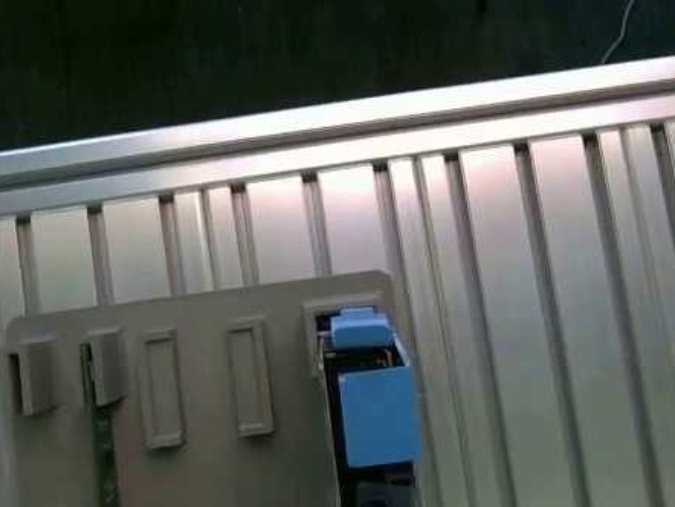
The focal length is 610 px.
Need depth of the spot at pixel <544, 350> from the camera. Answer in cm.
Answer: It's about 32.7cm away.
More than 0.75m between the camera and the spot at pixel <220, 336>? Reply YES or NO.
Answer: NO
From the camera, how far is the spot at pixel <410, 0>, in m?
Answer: Looks like 1.187m.
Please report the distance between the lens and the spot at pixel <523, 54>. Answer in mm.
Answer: Approximately 1177mm.
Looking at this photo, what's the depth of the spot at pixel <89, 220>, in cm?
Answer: It's about 33.4cm away.
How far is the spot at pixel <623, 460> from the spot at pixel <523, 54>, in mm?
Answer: Straight line: 1014mm.
